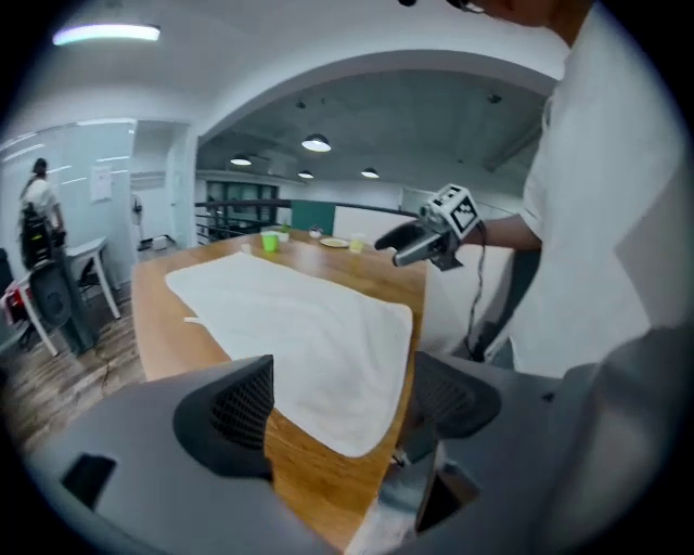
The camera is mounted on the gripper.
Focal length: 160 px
(1) What is the depth value of pixel (434, 146)? Round it.
Solution: Depth: 388 cm.
(2) Distance of pixel (392, 386) from the lens? Round it.
Solution: Maybe 20 cm.
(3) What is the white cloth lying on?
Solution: The white cloth is lying on a wooden table.
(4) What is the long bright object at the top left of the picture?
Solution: It is a ceiling light.
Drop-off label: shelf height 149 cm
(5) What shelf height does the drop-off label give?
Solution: The label gives a shelf height of 149 cm.
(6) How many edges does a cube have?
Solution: A cube has 12 edges.
(7) Depth estimate for the towel at (293, 321), please. Round it.
Solution: I'd say 30 cm.
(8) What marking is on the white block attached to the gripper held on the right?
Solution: It has a black-and-white square marker pattern like a printed tag.
(9) Please tell me the depth of pixel (291, 233) as seen from the camera. Round it.
Solution: That's 102 cm.
